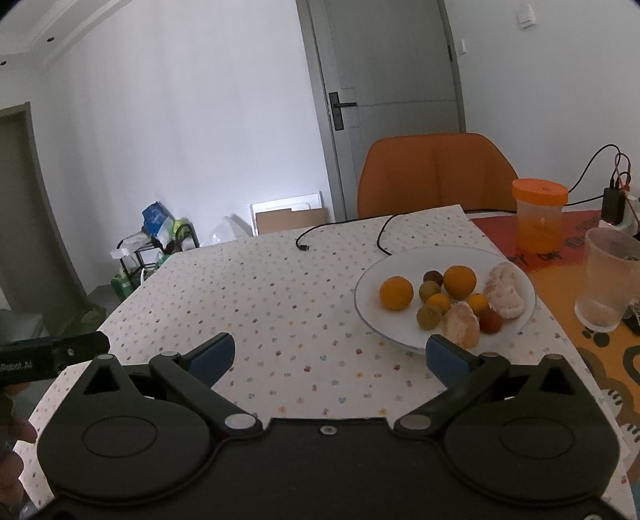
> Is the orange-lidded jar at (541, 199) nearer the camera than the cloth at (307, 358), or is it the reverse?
The cloth, it seems.
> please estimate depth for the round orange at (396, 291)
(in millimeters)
Depth: 333 mm.
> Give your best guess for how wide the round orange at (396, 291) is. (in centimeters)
Best guess: 3.9 cm.
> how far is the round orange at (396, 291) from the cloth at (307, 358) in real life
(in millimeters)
That's roughly 124 mm.
